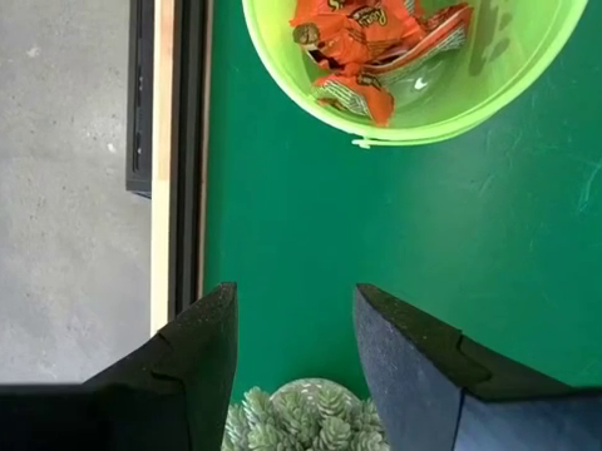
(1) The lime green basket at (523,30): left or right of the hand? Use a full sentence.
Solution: Relative to my fingers, the lime green basket at (523,30) is on my right.
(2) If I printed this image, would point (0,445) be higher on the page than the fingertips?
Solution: No.
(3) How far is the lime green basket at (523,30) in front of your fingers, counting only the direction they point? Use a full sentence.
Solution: The approach-axis offset between the TCP and the lime green basket at (523,30) is 5.1 in.
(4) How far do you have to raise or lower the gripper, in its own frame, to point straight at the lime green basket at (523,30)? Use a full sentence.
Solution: The gripper's vertical error to the lime green basket at (523,30), expressed in its own frame, is 3.2 in up.
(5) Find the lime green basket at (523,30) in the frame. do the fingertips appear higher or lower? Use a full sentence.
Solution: In the frame, the fingertips appear lower than the lime green basket at (523,30).
